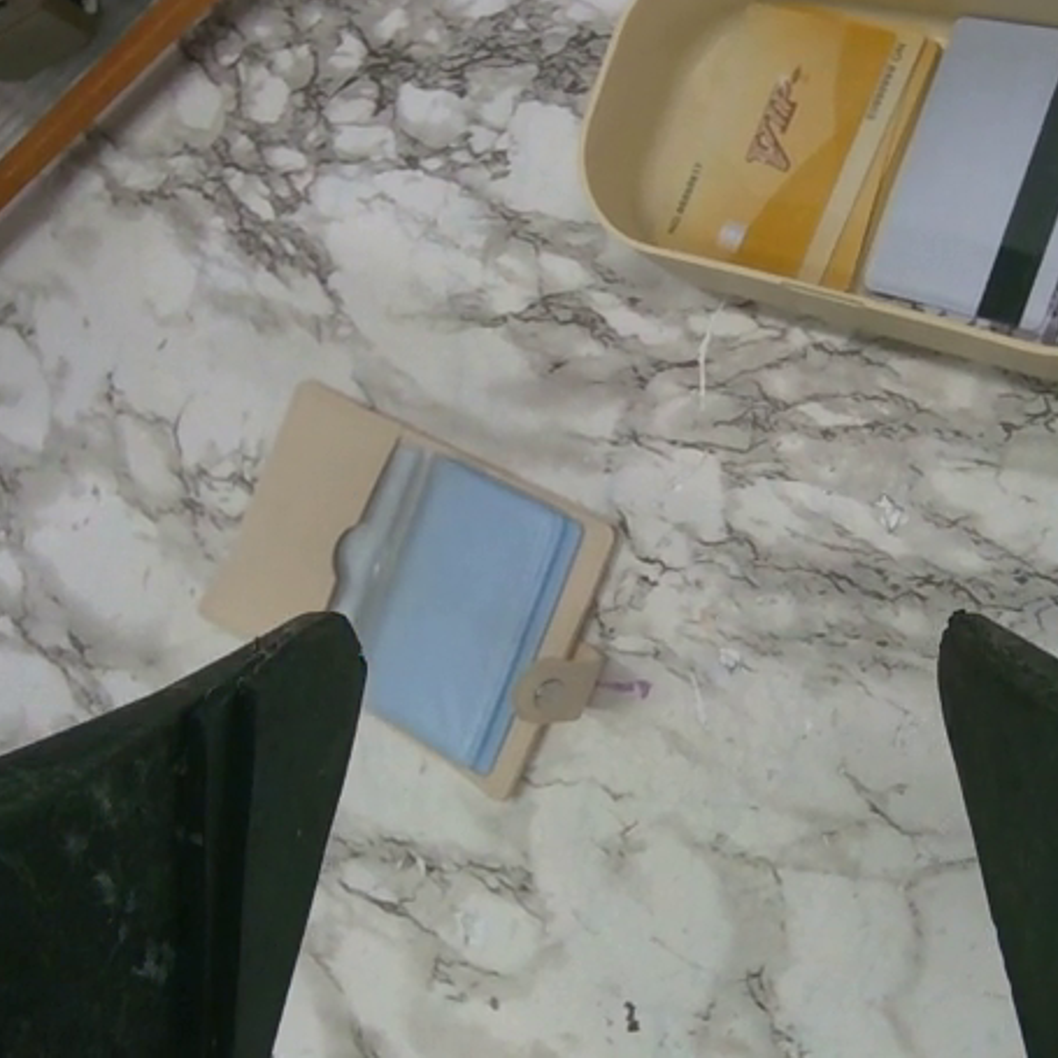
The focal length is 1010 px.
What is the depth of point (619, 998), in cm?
32.9
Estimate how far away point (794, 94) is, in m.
0.323
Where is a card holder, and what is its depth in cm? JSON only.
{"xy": [396, 535], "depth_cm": 38.4}
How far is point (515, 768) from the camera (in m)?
0.354
